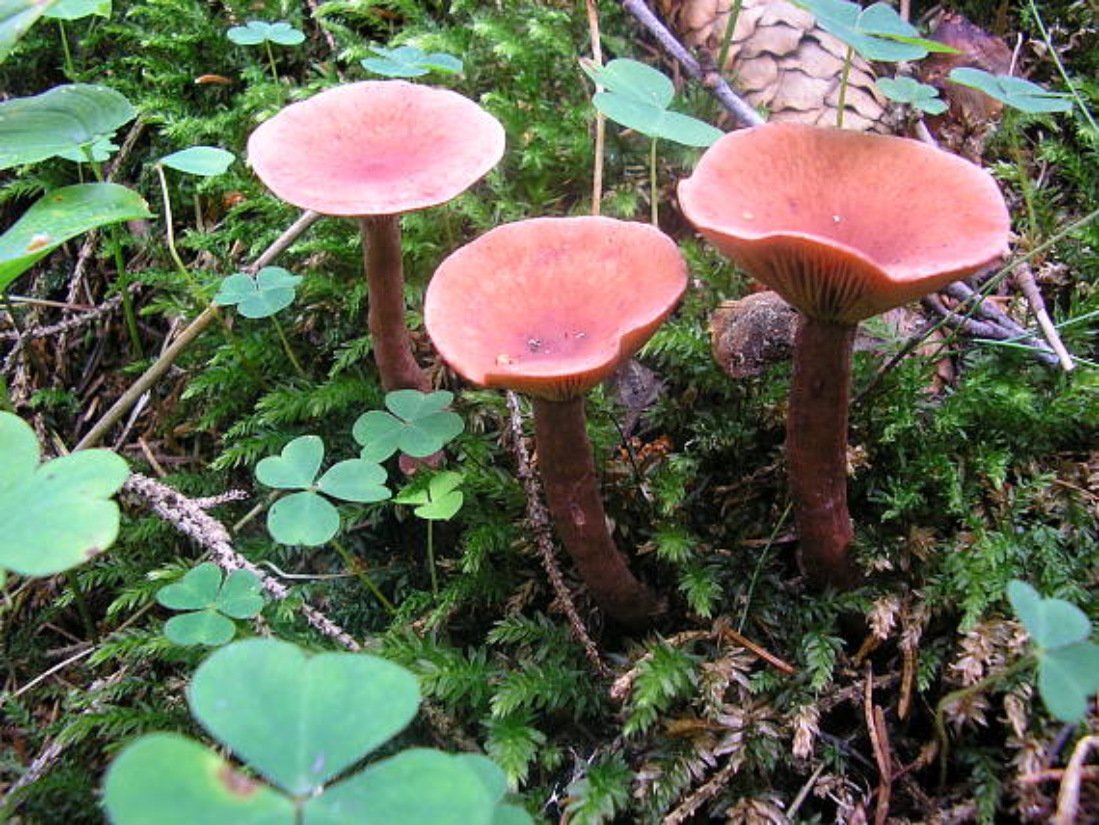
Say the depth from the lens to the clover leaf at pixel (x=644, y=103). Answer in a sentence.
Measured from the camera, the clover leaf at pixel (x=644, y=103) is 0.220 m away.
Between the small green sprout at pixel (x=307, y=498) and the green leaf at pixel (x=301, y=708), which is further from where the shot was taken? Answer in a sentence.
Of the green leaf at pixel (x=301, y=708) and the small green sprout at pixel (x=307, y=498), the more remote from the camera is the small green sprout.
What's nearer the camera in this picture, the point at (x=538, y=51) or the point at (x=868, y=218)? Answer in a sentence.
For the point at (x=538, y=51) versus the point at (x=868, y=218), closer to the camera is the point at (x=868, y=218).
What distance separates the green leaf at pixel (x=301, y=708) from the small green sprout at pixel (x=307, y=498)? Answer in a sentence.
The straight-line distance between the green leaf at pixel (x=301, y=708) and the small green sprout at pixel (x=307, y=498) is 0.059 m.
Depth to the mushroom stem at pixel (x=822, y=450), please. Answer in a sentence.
The depth of the mushroom stem at pixel (x=822, y=450) is 0.191 m.
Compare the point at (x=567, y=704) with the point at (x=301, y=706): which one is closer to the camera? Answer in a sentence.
Of the point at (x=567, y=704) and the point at (x=301, y=706), the shallower in depth is the point at (x=301, y=706).
